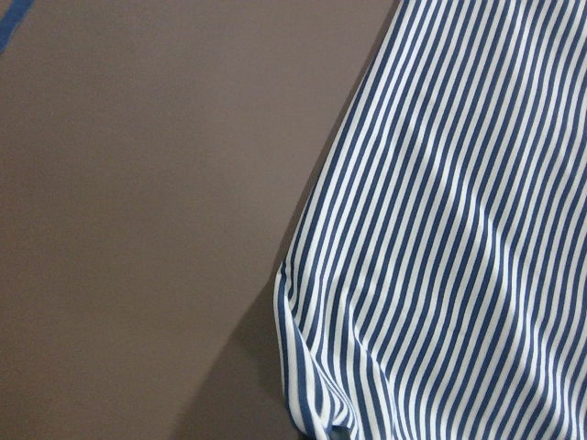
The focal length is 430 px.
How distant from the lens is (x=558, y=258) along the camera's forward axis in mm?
238

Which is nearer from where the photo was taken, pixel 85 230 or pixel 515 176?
pixel 85 230

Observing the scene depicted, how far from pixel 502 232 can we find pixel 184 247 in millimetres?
172

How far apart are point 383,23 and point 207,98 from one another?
106 millimetres

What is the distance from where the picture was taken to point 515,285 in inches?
9.18

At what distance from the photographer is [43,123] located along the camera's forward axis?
218 millimetres

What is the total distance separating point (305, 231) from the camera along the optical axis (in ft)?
0.716

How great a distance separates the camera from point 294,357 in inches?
7.18

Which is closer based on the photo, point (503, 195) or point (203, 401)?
point (203, 401)

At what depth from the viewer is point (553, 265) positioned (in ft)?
0.778

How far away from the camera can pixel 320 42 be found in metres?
0.233

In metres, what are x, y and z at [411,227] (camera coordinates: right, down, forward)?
(0.063, 0.003, 0.229)

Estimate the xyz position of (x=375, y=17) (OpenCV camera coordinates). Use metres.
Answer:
(0.045, -0.114, 0.237)

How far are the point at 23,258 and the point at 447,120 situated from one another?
234 millimetres

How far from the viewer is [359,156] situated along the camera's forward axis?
227 millimetres

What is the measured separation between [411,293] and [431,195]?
0.177 ft

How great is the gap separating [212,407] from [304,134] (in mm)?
146

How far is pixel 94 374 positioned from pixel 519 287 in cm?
22.6

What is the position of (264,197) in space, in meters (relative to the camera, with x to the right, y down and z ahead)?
(-0.015, -0.013, 0.221)

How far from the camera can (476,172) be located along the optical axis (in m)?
0.239

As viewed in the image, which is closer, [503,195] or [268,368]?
[268,368]
